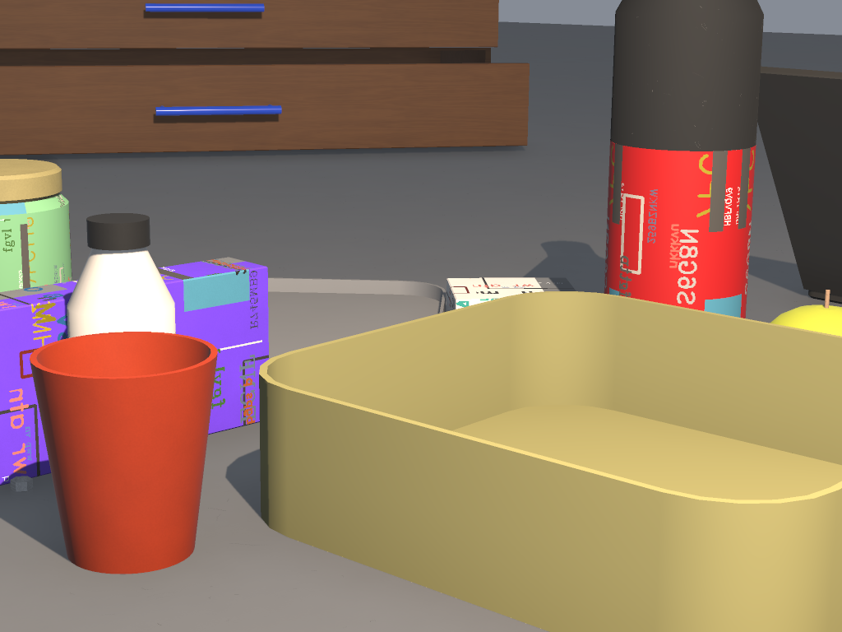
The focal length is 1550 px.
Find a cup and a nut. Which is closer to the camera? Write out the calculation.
Cup: pixel (127, 443), depth ≈ 65.9 cm
Nut: pixel (21, 484), depth ≈ 78.0 cm
Comparison: 65.9 < 78.0
Closer to the camera: cup
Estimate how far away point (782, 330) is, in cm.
83.7
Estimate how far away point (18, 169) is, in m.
0.840
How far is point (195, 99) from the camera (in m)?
1.987
